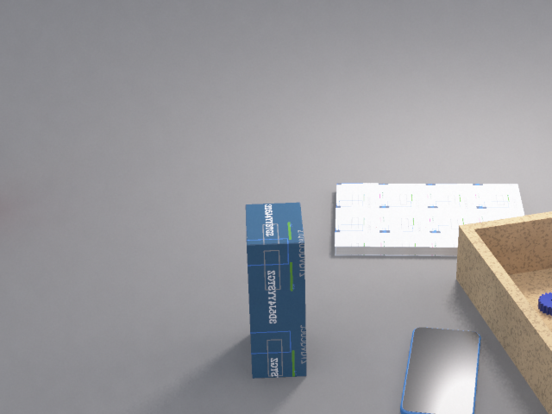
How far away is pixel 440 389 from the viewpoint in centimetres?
138.2

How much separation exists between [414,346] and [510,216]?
0.312 meters

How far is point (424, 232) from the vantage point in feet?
5.430

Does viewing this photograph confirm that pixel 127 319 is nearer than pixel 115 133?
Yes

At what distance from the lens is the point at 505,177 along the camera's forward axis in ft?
5.927

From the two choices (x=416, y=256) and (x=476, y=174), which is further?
(x=476, y=174)

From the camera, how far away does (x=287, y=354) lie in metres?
1.405

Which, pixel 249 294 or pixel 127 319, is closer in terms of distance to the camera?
pixel 249 294

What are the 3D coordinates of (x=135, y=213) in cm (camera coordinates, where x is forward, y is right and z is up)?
(174.5, -18.7, -0.9)

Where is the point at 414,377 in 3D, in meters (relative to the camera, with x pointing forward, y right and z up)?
(1.401, 0.148, -0.182)

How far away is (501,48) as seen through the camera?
2.205m

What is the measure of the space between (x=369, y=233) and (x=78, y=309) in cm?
37.8

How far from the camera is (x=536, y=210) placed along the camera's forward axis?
5.653 ft

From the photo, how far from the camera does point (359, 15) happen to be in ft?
7.722

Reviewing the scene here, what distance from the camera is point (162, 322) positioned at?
1519 mm

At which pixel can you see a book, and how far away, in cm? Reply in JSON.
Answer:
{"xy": [416, 216], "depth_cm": 169.2}

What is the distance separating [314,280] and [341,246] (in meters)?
0.069

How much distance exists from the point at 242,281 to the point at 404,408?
316 millimetres
